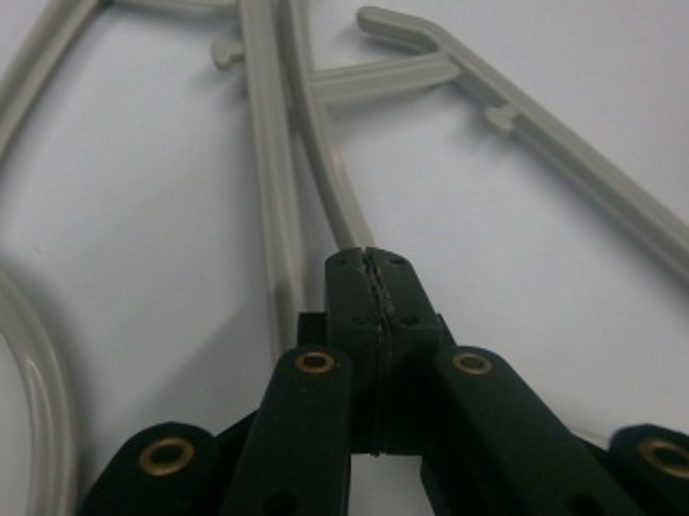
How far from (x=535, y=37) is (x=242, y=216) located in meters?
0.129

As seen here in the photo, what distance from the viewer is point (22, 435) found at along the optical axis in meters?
0.112

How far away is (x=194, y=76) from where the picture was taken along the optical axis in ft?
0.514

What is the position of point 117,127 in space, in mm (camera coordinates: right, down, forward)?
(-74, -42, 148)

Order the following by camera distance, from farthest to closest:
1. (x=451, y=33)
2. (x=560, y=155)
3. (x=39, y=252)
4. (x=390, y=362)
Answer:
1. (x=451, y=33)
2. (x=560, y=155)
3. (x=39, y=252)
4. (x=390, y=362)

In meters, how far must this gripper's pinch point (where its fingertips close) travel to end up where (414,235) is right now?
0.036

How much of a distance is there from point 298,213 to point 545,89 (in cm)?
10.4

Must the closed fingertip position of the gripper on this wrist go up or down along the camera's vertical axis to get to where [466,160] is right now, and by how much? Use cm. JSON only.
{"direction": "up", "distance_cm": 3.9}

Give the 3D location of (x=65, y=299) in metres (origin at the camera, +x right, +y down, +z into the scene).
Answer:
(-0.077, 0.012, 0.126)

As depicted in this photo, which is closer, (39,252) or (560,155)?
(39,252)

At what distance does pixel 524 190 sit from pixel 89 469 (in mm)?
146

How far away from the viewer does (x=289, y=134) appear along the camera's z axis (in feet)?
0.448

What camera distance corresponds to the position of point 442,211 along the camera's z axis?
0.478 feet

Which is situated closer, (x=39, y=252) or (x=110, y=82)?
(x=39, y=252)

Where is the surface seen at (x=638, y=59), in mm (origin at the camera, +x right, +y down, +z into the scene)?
(109, -74, 177)

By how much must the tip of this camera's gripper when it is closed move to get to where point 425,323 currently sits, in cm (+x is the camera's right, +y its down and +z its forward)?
(0.9, 0.4, -3.4)

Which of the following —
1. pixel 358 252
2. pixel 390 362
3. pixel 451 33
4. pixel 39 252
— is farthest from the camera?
pixel 451 33

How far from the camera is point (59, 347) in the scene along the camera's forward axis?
0.118 m

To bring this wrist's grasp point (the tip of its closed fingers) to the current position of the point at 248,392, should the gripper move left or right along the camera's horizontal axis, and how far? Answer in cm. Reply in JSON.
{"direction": "left", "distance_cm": 2.9}

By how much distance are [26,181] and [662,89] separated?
21.7 cm

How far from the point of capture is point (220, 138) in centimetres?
14.9

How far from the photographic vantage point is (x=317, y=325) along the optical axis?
0.290 ft

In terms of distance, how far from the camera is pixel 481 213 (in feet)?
0.481

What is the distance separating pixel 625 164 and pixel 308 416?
5.79 inches

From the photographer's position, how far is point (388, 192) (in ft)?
0.482

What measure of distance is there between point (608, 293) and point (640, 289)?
0.010 m

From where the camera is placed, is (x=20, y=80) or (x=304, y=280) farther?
(x=20, y=80)
